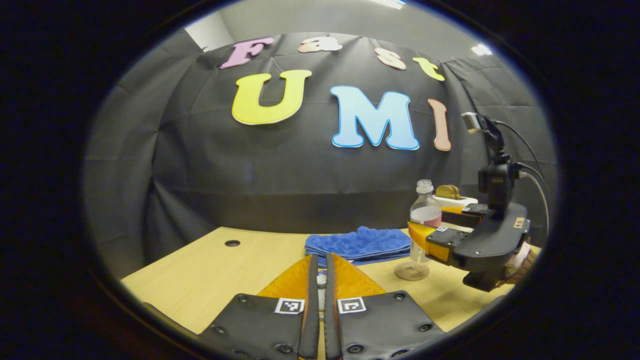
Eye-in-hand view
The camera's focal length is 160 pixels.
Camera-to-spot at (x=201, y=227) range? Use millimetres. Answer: 585 millimeters
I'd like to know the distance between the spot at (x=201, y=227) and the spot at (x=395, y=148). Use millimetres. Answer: 972 millimeters
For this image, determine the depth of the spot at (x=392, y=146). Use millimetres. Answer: 598 millimeters
